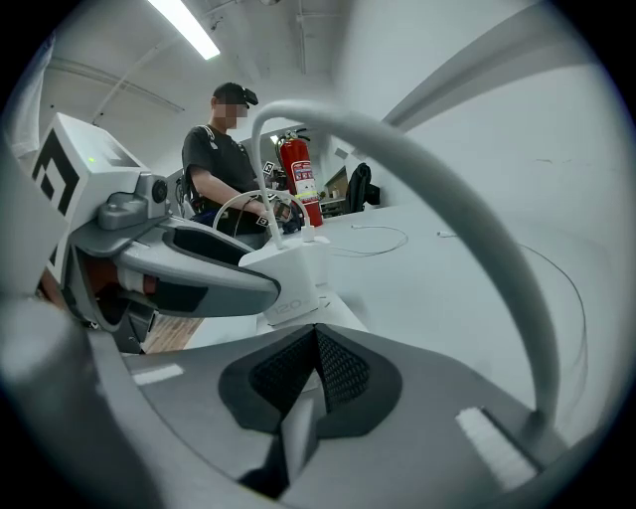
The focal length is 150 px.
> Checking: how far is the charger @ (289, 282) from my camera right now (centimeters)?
Roughly 11.7 centimeters.
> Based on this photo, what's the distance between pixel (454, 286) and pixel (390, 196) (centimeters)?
Roughly 176.1 centimeters.
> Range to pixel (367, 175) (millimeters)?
Roughly 1545 millimeters.
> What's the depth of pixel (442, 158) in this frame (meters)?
Roughly 0.725 meters.
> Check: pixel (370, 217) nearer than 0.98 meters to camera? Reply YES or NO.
YES.
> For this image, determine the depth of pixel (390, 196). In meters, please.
Roughly 1.626 meters.
